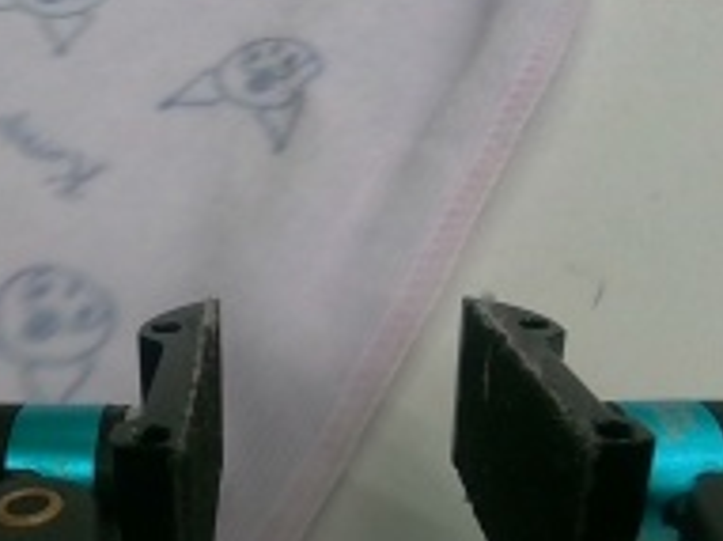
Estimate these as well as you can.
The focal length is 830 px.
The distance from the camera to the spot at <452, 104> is 15.4 cm.
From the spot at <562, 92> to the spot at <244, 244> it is 6.5 cm.
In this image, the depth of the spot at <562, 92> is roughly 15.7 cm.
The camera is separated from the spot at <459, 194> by 14.3 cm.
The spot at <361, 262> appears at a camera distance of 13.3 cm.
